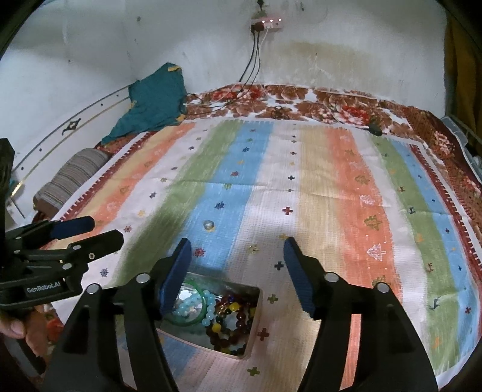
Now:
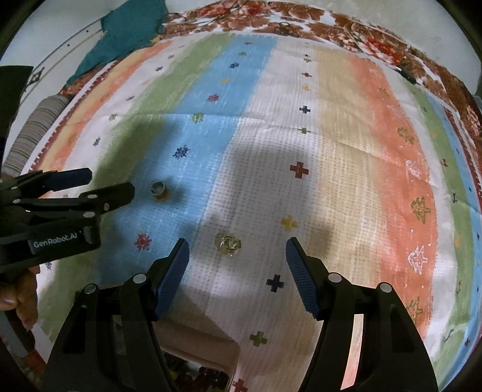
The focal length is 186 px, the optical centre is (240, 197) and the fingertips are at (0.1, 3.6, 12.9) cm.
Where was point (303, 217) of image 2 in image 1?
[291, 233]
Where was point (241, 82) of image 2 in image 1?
[251, 162]
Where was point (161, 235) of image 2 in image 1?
[212, 248]
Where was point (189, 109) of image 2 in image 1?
[220, 180]
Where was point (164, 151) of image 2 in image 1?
[208, 205]
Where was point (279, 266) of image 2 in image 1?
[280, 257]
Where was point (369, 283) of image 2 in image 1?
[336, 266]
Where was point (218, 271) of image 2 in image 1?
[246, 262]
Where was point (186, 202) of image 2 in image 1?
[226, 231]
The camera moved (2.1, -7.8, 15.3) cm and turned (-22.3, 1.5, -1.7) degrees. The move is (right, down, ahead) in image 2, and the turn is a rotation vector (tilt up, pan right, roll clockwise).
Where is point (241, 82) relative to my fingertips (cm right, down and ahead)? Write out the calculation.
In image 1: (251, 162)
Lens distortion: too large to triangulate
Depth by eye ≈ 27.1 cm
Right of the camera ≈ 0.1 cm
Down from the camera ≈ -19.3 cm
From the fingertips = (right, down, depth) - fingertips = (0.1, -19.3, 27.1) - (0.1, 3.6, 12.9) = (0.0, -22.9, 14.2) cm
Between the fingers? no
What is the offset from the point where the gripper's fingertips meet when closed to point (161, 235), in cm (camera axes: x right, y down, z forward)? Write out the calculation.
In image 1: (212, 248)
Lens distortion: small
Without the rotation = (212, 248) rotated by (22.3, -1.5, 1.7) degrees = (207, 173)
Parallax in y = 173 - 235 = -62 px
Pixels from centre = 173 - 197 = -24 px
Depth = (focal length * move down - pixels from centre * move ahead) / parallax = (186 * (-7.8) - (-24) * 15.3) / (-62) = (-1450.8 - (-367.2)) / (-62) = -1083.6 / (-62) = 17.5 cm
Right of the camera ≈ -8.0 cm
Down from the camera ≈ 3.8 cm
From the fingertips = (right, down, depth) - fingertips = (-8.0, 3.8, 17.5) - (0.1, 3.6, 12.9) = (-8.1, 0.2, 4.6) cm
Between the fingers? no
